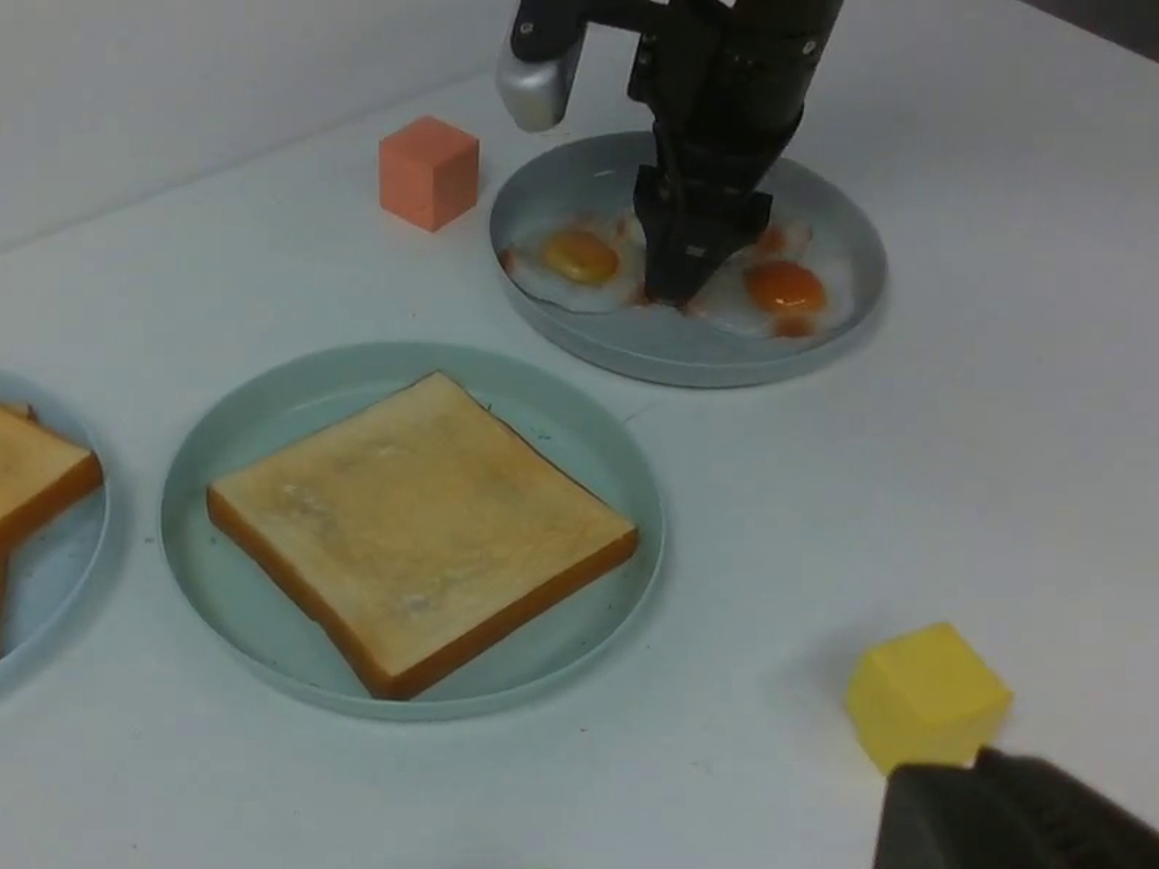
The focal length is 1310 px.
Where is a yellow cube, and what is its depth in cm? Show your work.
Location: (926, 695)
Opposite edges: (868, 752), (977, 655)
Size in the image = √((977 − 868)² + (752 − 655)²) = 146 px
True size ≈ 4.7 cm
Distance = focal length × true size / size in the image = 1310 × 4.7 / 146 = 42.2 cm
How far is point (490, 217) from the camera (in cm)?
61.3
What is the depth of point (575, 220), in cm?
64.6
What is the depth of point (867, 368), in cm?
58.4
